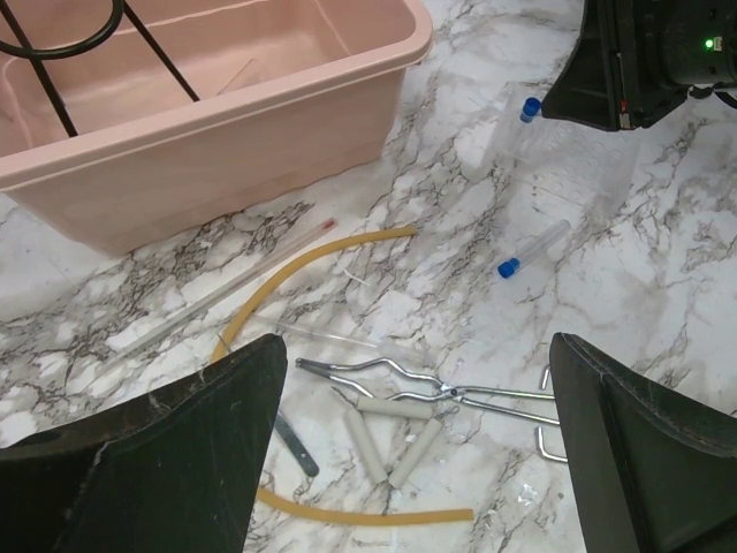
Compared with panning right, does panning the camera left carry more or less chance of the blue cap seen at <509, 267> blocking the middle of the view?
less
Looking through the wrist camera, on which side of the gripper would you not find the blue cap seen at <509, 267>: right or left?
left
